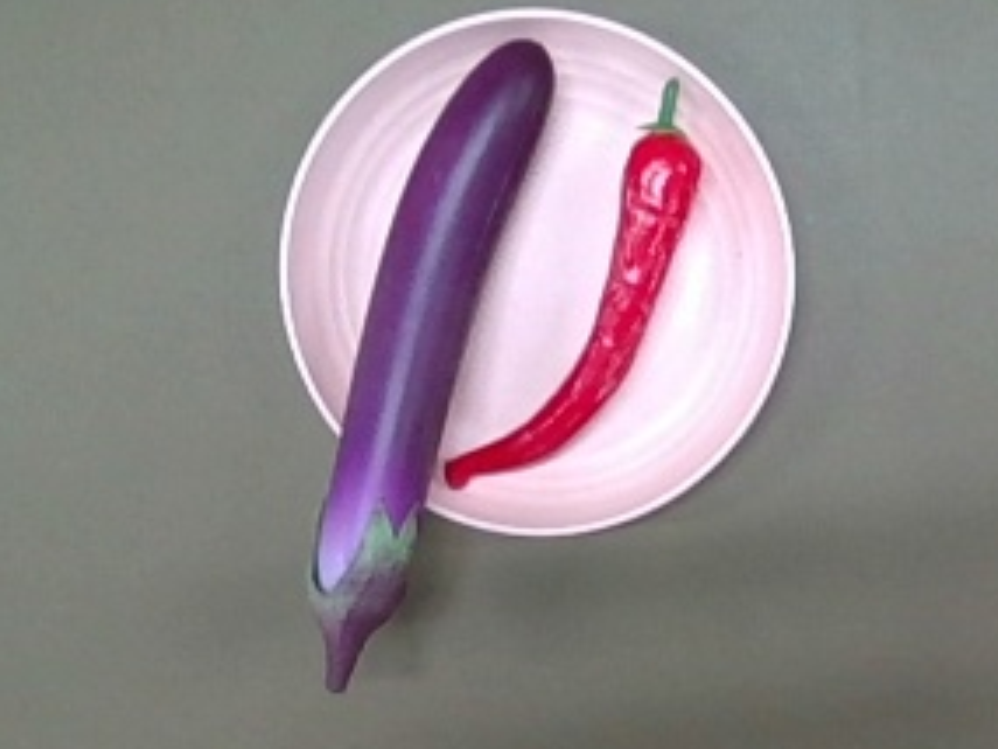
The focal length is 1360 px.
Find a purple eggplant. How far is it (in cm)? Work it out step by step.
Position in the image: (467, 173)
Endpoints: (326, 648), (506, 44)
Span in the image = √((506 - 326)² + (648 - 44)²) = 630 px
Actual span ≈ 23.3 cm
Distance from the camera = focal length × actual span / span in the image = 1360 × 23.3 / 630 = 50.3 cm
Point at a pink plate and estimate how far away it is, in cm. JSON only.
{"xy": [695, 393], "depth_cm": 54.0}
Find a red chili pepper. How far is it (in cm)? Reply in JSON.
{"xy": [663, 162], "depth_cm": 51.0}
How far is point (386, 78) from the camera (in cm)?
51.0
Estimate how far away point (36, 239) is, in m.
0.549
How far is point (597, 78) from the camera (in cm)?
52.1
